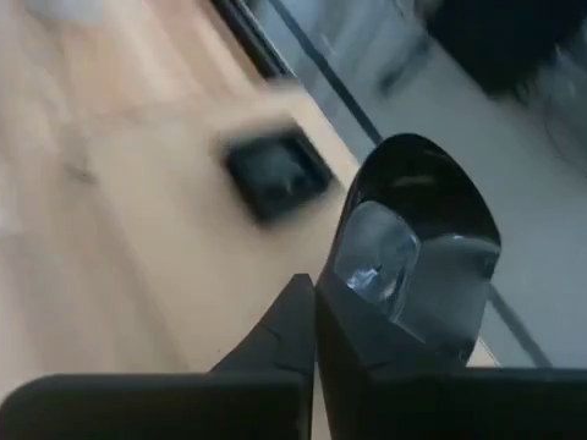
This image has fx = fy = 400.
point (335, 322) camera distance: 3.1 inches
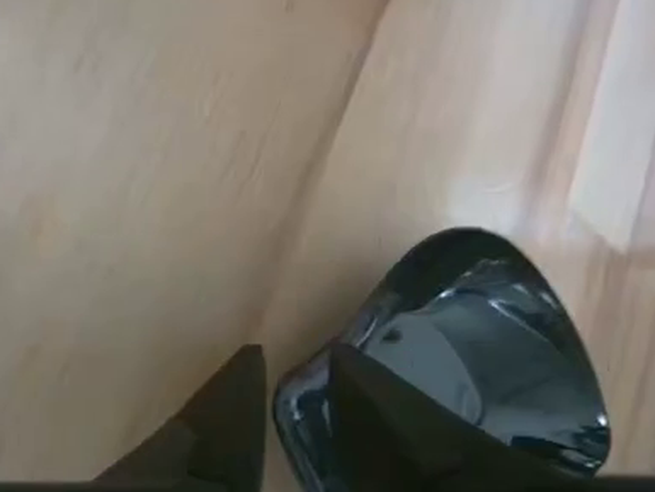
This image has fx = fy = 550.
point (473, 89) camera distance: 6.8 inches
